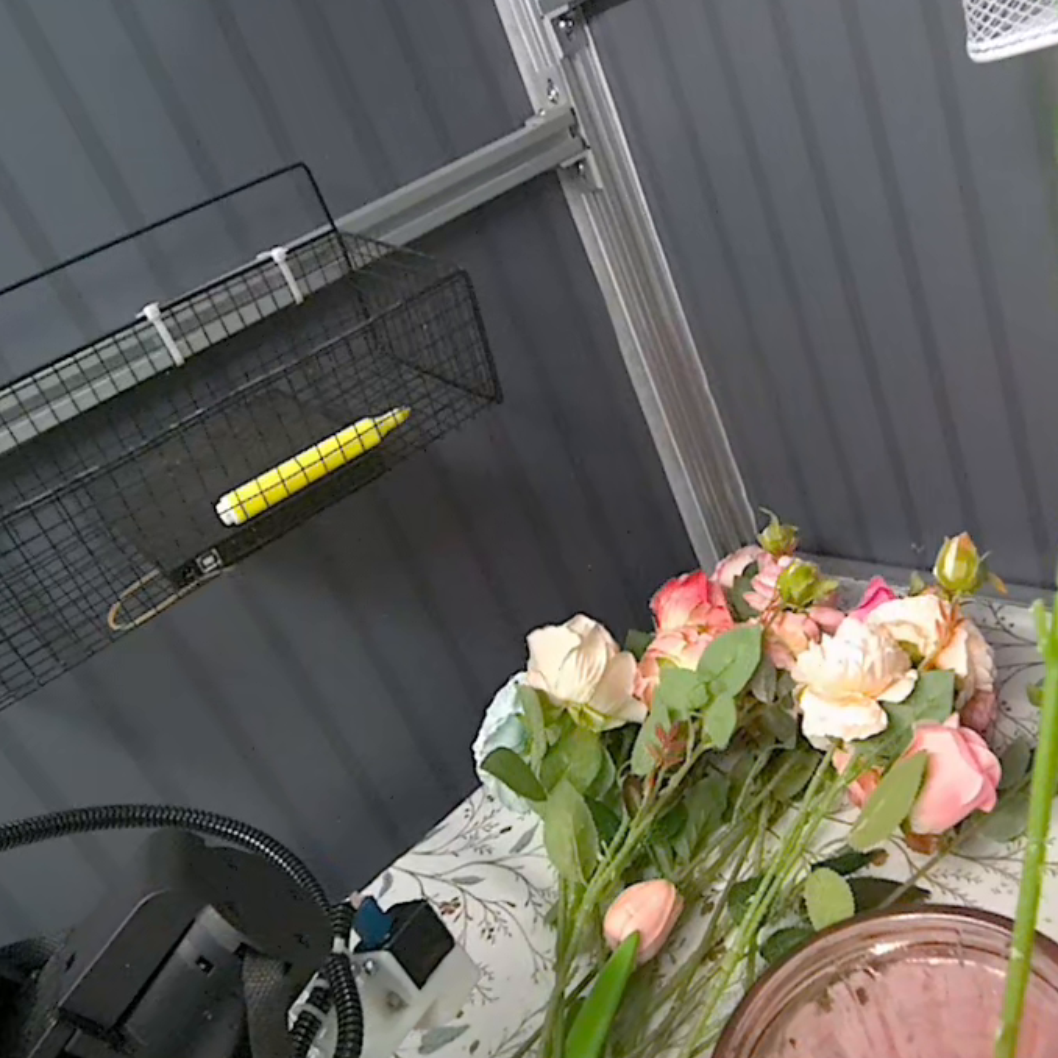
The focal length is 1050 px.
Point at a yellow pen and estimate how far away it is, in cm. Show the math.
Location: (351, 442)
Edge pixels: (220, 516), (409, 410)
Span in the image = sqrt((409 - 220)^2 + (516 - 410)^2) = 217 px
Real span: about 12.1 cm
Distance = focal length * real span / span in the image = 1050 * 12.1 / 217 = 58.5 cm
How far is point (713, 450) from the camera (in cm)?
96.3
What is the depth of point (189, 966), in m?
0.340
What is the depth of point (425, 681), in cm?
84.2
